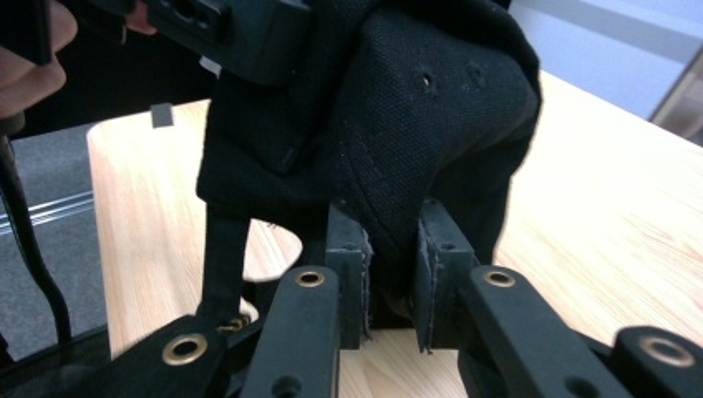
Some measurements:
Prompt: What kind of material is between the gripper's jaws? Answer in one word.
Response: Fabric

Prompt: How much larger is the depth of the surface at [486, 52] than that of the spot near [397, 241]?
Response: about 0.035 m

Prompt: How far does the surface at [509, 126] lie from the point of view of this shot?
Response: about 0.127 m

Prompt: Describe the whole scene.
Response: Two dark gripper fingers with brass-coloured rings reach in from the bottom of the view and close around a black fabric item. Below it is a pale wood-grain table, with a grey floor visible to the left. Part of a person's hand and some black equipment appear at the upper left.

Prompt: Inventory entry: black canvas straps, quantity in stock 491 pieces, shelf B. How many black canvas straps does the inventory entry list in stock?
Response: The entry lists 491 pieces in stock.

Prompt: Using depth, how far is the surface at [557, 128] from the spot near [397, 241]?
Response: about 0.418 m

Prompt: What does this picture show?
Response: A black gripper has its jaws around a piece of dark fabric above a light wooden table.

